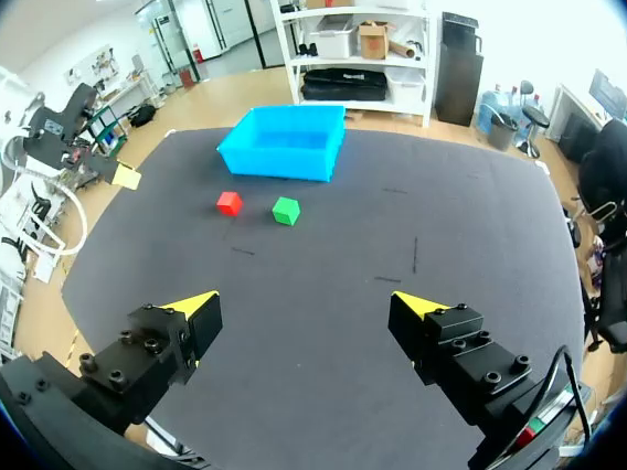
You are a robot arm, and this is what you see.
Query: Say the depth of the surface at (299,96).
Result: 172.8 centimeters
Query: What's the depth to the surface at (174,238)?
Result: 39.8 centimeters
Query: Okay, the surface at (191,188) versus the surface at (300,259): which one's closer to the camera?
Result: The surface at (300,259)
Query: Of the two, the surface at (447,345) and the surface at (310,44), which one is farther back?
Result: The surface at (310,44)
Query: Based on this photo, what's the distance between the surface at (404,36) and the surface at (300,259)?
Result: 199.2 centimeters
Query: Give me the range from the camera to the surface at (404,36).
Result: 125.4 centimeters
Query: What distance separates the surface at (299,96) from the surface at (447,345)?
Result: 206.1 centimeters
